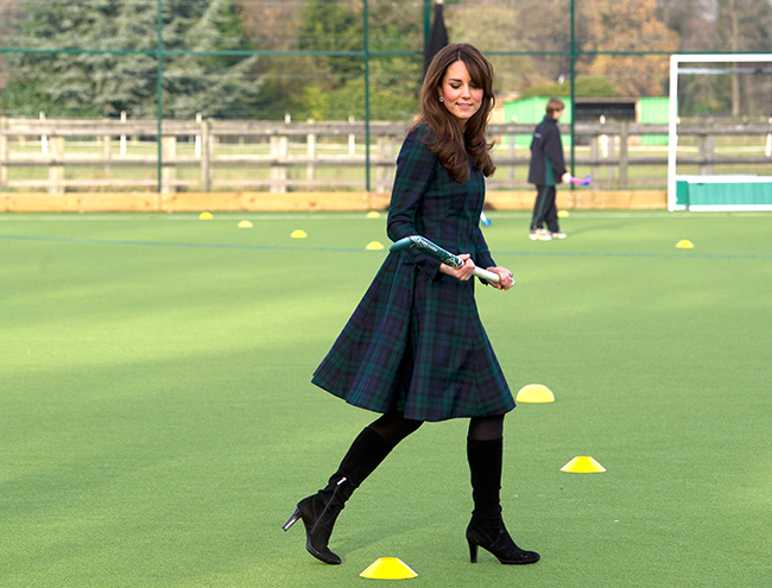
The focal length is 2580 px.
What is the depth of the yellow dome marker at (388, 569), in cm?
825.0
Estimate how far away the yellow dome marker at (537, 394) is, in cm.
1363.3
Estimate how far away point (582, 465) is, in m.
10.77
